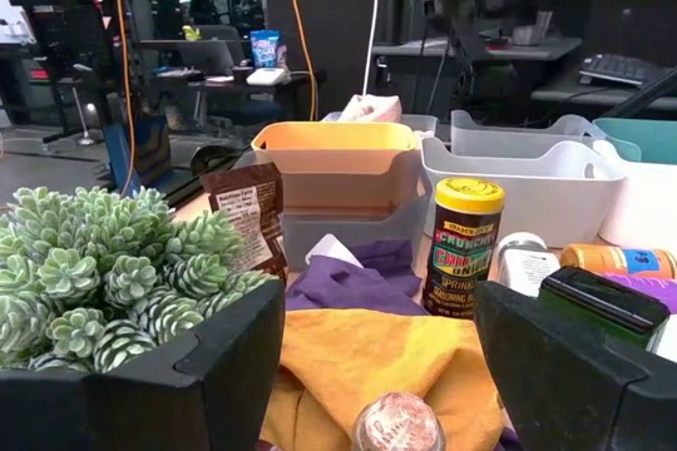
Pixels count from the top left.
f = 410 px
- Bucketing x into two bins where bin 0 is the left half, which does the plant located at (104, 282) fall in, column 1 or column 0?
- Column 0
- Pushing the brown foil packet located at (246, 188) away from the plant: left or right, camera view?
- Right
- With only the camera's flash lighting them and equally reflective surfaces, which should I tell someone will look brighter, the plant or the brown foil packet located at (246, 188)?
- The plant
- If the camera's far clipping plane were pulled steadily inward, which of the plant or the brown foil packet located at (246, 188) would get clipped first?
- The brown foil packet
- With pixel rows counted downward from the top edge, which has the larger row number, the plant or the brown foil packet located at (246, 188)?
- The plant
